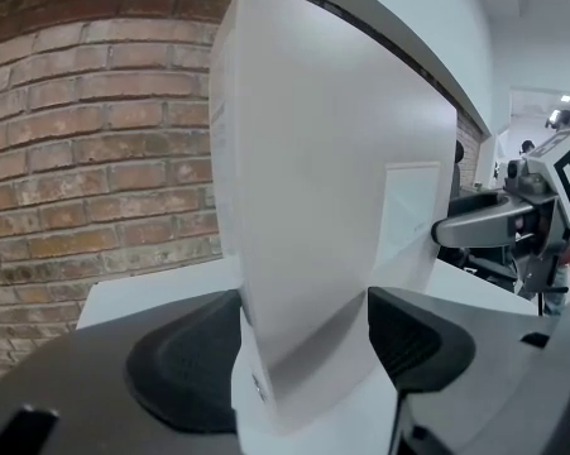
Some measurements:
Checking: how far is the point at (223, 303) from my camera right now? [inches] A rough figure will do. Spell it out.
Answer:
three inches
distance from camera to the point at (191, 182)? [inches] A rough figure will do. Spell it out.
Answer:
fifteen inches
Estimate the distance between the camera and the point at (353, 199). [inches] A rough figure will do. Spell it out.
Answer:
three inches
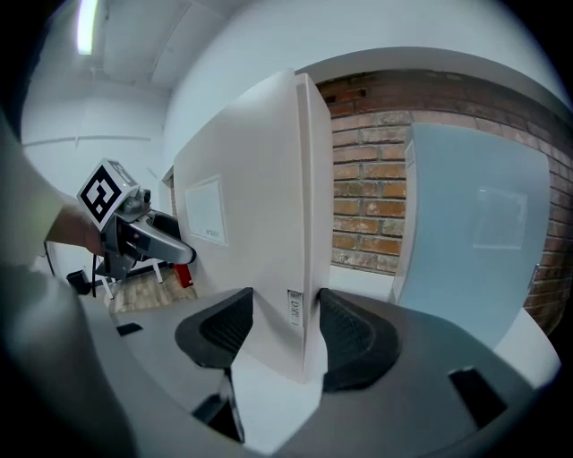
Checking: how far is the point at (167, 174) from my camera right now? [inches] A rough figure will do. Spell it out.
Answer:
fifty-four inches
distance from camera to the point at (383, 310)? [inches] A rough figure will do. Spell it out.
Answer:
two inches
Estimate the distance between the camera and the point at (248, 147). [inches] A rough figure will do. Spell it out.
Answer:
three inches
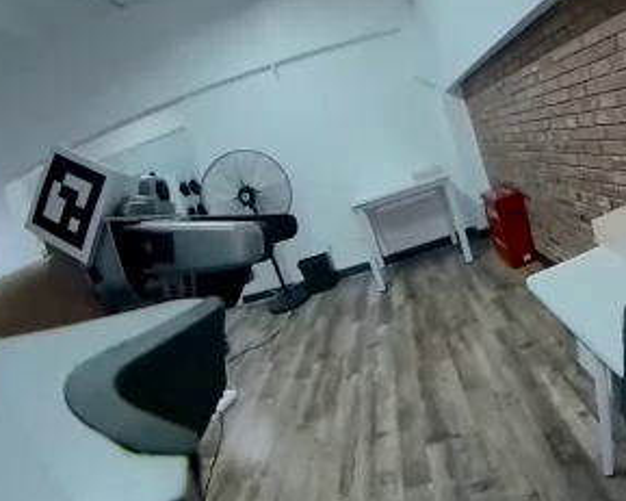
Checking: how far is the point at (477, 176) from my camera right now? [inches] A rough figure will do. Spell it out.
Answer:
one hundred three inches
distance from camera to the point at (254, 285)? [inches] A rough figure will do. Spell it out.
Answer:
one hundred thirty-eight inches
Estimate the distance between the camera and the point at (330, 374). [inches] A rough figure will do. Spell it out.
Answer:
seventy-six inches
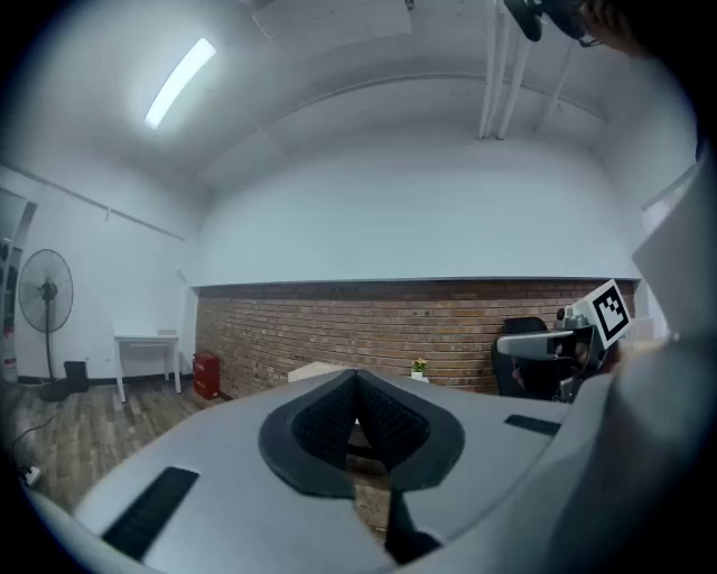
Checking: how far is the point at (424, 157) from my camera right now? [inches] A rough figure will do. Spell it out.
Answer:
forty-six inches
distance from camera to the point at (398, 274)? [inches] A rough figure will do. Spell it out.
Answer:
forty-three inches
Estimate the distance between the camera and the point at (389, 320). [inches] A rough figure will do. Spell it out.
Answer:
forty-seven inches
